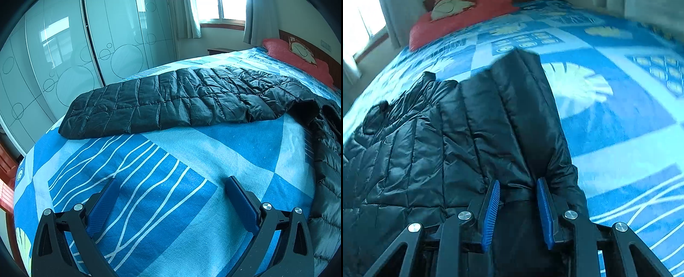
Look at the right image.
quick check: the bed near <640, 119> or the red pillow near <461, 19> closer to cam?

The bed

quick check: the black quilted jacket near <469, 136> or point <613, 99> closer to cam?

The black quilted jacket near <469, 136>

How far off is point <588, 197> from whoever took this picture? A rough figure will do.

11 cm

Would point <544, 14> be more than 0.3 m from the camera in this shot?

Yes

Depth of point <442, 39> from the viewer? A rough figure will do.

75 cm

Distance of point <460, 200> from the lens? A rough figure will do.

11 cm

